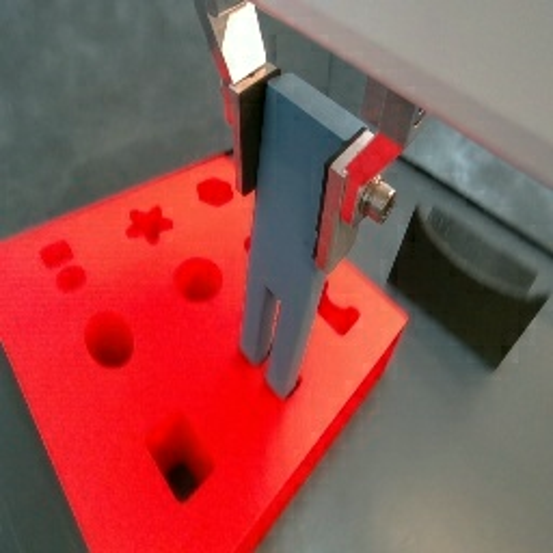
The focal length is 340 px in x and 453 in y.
The depth of the spot at pixel (139, 482) is 7 inches.
The spot at pixel (132, 201) appears at a camera distance of 12 inches.
The distance of the spot at pixel (543, 344) from the spot at pixel (29, 180) is about 21 inches.
